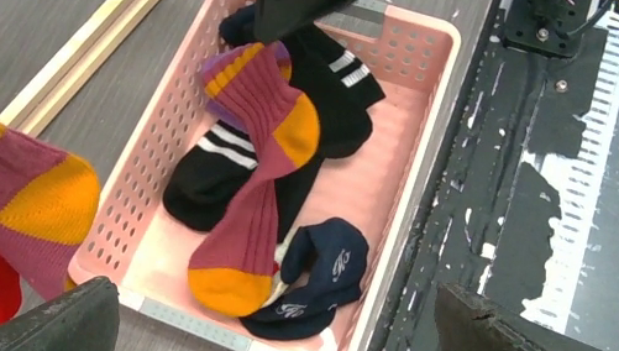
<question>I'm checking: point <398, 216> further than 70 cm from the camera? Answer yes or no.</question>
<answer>No.</answer>
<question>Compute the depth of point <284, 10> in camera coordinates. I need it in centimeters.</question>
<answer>33.7 cm.</answer>
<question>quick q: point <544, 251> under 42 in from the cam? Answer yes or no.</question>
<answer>Yes.</answer>
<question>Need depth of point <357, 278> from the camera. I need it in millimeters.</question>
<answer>414 mm.</answer>
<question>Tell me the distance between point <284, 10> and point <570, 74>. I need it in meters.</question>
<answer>0.312 m.</answer>
